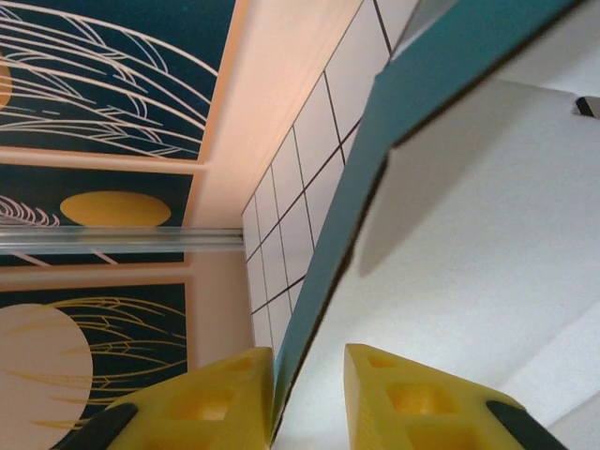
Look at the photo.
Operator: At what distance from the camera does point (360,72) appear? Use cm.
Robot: Approx. 34.2 cm
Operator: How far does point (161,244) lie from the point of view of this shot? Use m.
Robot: Approx. 0.753 m
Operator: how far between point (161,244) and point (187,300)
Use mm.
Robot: Approx. 126 mm
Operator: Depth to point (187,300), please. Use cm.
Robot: Approx. 75.1 cm
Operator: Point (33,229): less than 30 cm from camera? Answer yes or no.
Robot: No
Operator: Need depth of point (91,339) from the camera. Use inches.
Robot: Approx. 26.3 in
